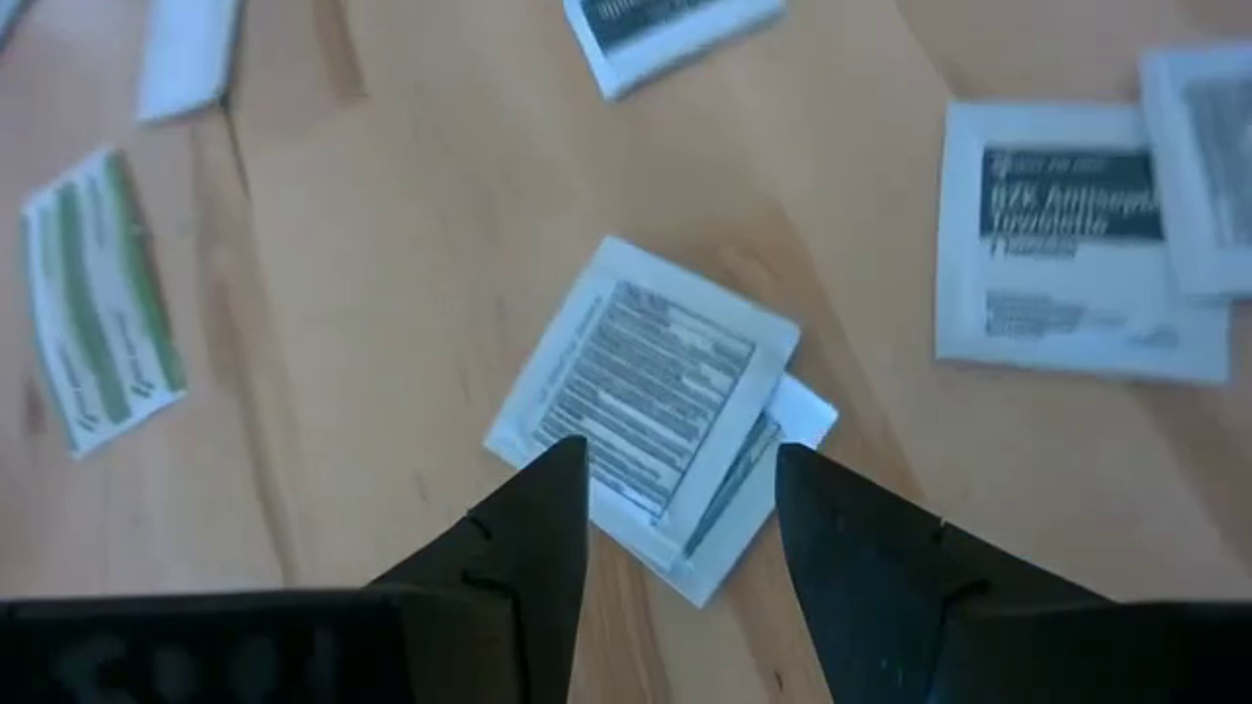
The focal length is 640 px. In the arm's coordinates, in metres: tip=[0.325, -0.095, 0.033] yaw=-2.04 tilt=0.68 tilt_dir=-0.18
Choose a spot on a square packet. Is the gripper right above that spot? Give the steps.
Square packet: pixel (646, 399)
Spot straight below the gripper: (706, 481)
Error right in the image ≈ -0.012 m
Error up in the image ≈ 0.017 m
Image right, in the arm's axes = (cos(yaw), sin(yaw)) = (cos(-2.04), sin(-2.04)) = (-0.452, -0.892)
Image up, in the arm's axes = (-sin(yaw), cos(yaw)) = (0.892, -0.452)
Move = error right * image right + error up * image up = -0.012 * (-0.452, -0.892) + 0.017 * (0.892, -0.452) = (0.021, 0.003) m
Goal = tip + move = (0.325, -0.095) + (0.021, 0.003) = (0.346, -0.092) m
Length of the move = sqrt(0.021^2 + 0.003^2) = 0.021 m
Lined up (within 0.02 m)? 0.021 >= 0.02, so no
